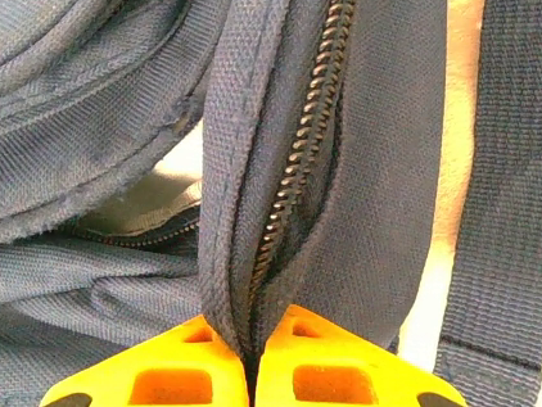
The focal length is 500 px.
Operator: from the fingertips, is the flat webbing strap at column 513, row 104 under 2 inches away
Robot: no
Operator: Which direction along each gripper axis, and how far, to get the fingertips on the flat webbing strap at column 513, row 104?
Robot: right 2.3 inches, then up 1.2 inches, then forward 1.7 inches
